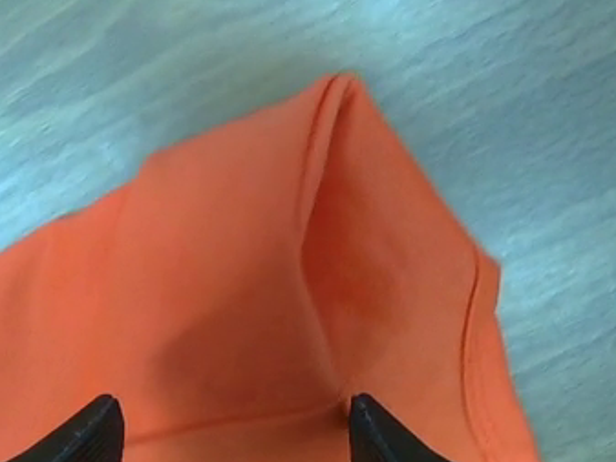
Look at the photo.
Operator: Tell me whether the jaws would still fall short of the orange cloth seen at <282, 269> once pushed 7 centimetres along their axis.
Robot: Nope.
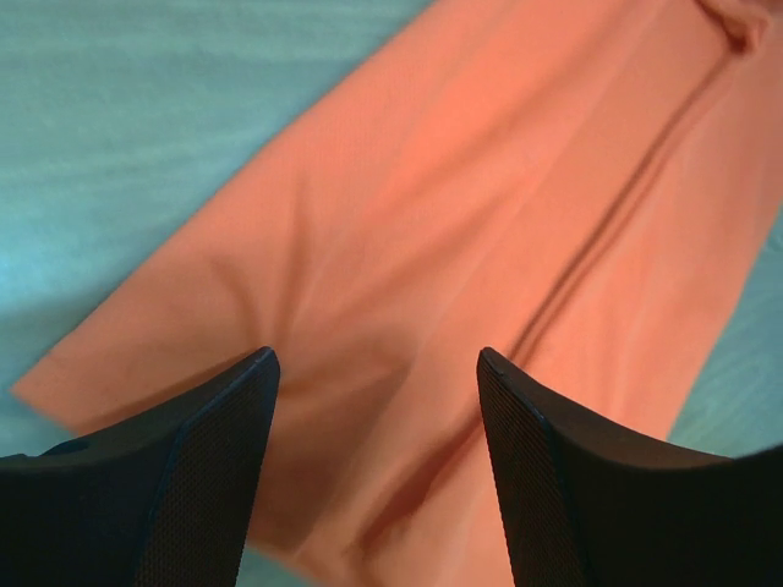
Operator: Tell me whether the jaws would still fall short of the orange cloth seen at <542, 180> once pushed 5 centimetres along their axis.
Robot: Yep.
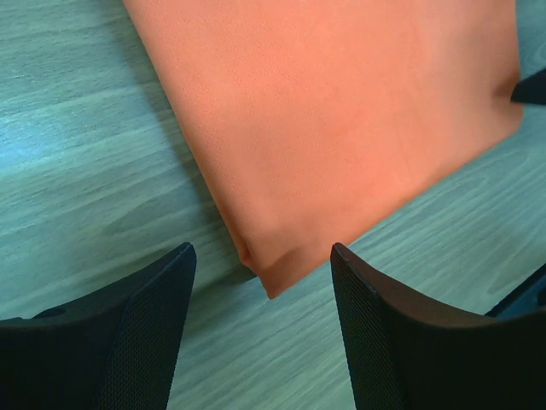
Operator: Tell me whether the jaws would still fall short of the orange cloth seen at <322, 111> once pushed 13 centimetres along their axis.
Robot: Nope.
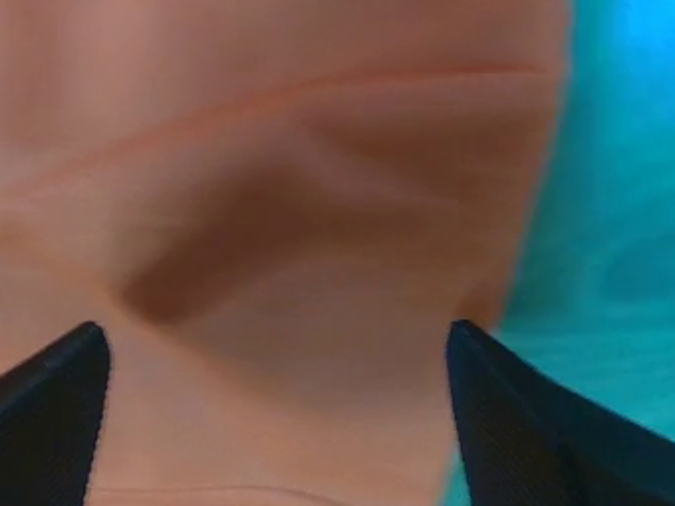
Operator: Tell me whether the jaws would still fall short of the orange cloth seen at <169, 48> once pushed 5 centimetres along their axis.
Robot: Nope.
